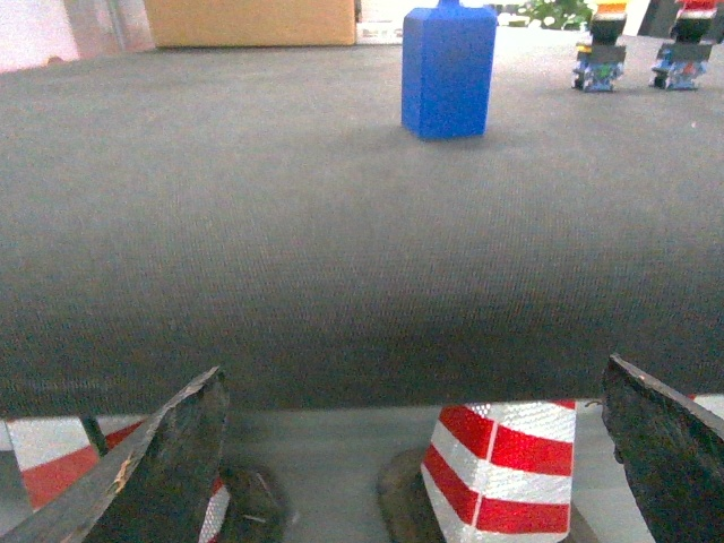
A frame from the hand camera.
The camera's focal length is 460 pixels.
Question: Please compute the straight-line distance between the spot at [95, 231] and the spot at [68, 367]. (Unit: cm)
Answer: 5.6 centimetres

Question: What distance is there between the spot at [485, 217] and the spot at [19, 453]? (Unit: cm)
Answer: 67.9 centimetres

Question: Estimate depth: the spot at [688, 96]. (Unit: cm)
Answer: 40.3 centimetres

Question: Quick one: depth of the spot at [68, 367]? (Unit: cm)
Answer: 17.5 centimetres

